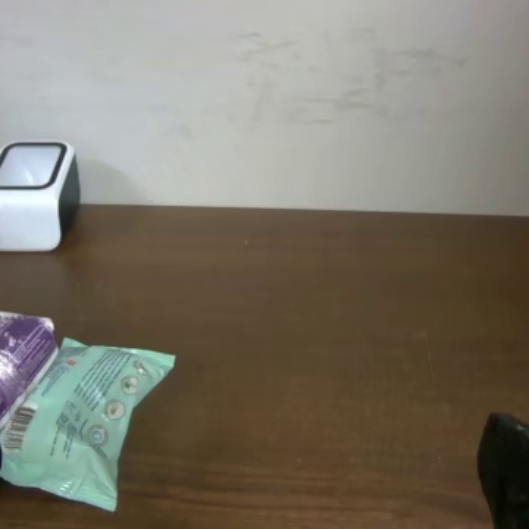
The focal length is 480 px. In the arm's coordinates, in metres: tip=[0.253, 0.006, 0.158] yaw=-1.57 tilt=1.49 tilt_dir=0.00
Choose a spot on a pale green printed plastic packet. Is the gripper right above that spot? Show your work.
Pale green printed plastic packet: pixel (63, 435)
Going straight down, the gripper lands: below the image
Gap right in the image ≈ -0.092 m
Gap up in the image ≈ 0.111 m
Image right, in the arm's axes = (cos(yaw), sin(yaw)) = (cos(-1.57), sin(-1.57)) = (0.001, -1.000)
Image up, in the arm's axes = (-sin(yaw), cos(yaw)) = (1.000, 0.001)
Move = gap right · image right + gap up · image up = -0.092 · (0.001, -1.000) + 0.111 · (1.000, 0.001) = (0.111, 0.092) m
New position = tip + move = (0.253, 0.006) + (0.111, 0.092) = (0.364, 0.098) m
Distance to move = √(0.111² + 0.092²) = 0.144 m
Lined up (within 0.02 m)? 0.144 ≥ 0.02, so no
